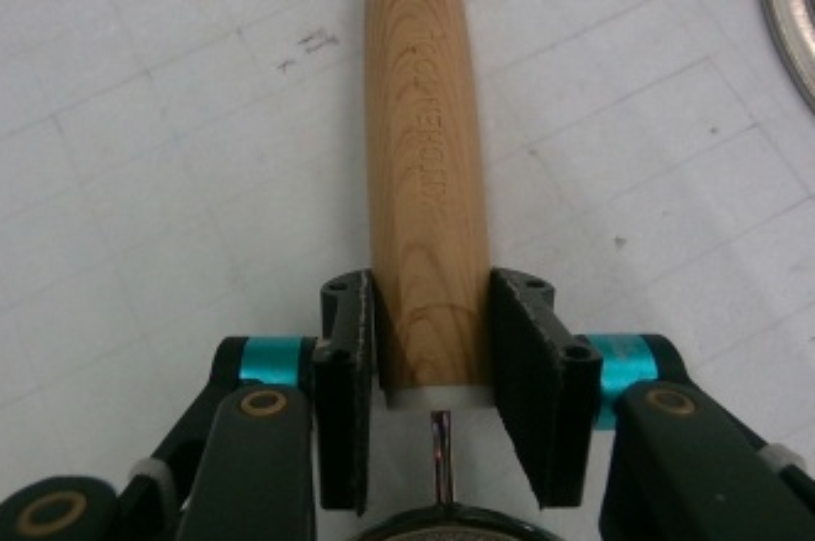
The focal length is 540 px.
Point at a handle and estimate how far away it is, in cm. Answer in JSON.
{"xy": [429, 242], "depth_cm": 8.7}
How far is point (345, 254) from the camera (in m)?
0.117
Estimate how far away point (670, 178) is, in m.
0.118
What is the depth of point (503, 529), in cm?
8.5
